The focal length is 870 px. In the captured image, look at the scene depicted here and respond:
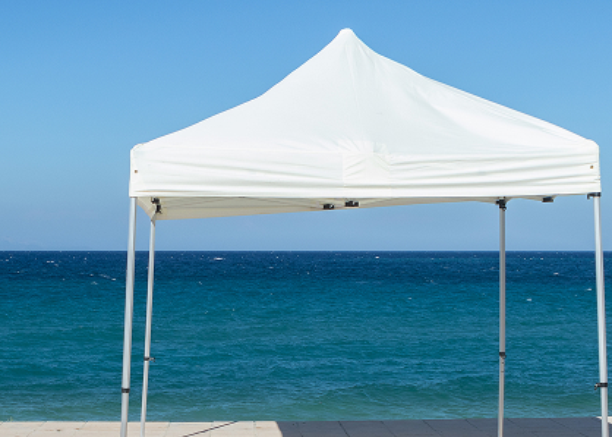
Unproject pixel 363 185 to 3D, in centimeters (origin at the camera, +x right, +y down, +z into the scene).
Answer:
(42, -25, 658)

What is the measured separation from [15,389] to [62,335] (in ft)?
36.6

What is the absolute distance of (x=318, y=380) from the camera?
61.9 ft

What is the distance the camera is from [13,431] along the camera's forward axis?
30.7 feet

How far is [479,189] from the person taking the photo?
21.8ft

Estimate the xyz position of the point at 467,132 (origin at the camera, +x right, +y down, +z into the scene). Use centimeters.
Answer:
(127, -69, 713)

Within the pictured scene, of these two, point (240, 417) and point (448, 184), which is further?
point (240, 417)

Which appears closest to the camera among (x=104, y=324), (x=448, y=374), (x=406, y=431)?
(x=406, y=431)

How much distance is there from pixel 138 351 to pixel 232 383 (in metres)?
9.61

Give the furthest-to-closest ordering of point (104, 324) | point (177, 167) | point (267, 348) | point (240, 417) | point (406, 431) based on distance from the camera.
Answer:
point (104, 324) > point (267, 348) > point (240, 417) > point (406, 431) > point (177, 167)

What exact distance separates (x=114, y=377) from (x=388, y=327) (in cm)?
1472

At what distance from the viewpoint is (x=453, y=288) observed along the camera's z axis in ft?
201

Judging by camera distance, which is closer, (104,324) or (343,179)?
(343,179)

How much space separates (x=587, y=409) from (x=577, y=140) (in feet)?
29.3

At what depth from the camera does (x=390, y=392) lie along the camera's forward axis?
1715cm

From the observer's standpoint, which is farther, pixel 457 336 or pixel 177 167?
pixel 457 336

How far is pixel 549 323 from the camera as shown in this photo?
112 ft

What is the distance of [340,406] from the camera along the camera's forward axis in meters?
15.4

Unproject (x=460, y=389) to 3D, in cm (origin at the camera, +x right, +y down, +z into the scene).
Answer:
(294, 329, 1743)

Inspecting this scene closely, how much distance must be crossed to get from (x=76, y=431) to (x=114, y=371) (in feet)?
35.9

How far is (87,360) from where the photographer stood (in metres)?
22.3

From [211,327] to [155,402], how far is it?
52.9ft

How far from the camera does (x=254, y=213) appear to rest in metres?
8.97
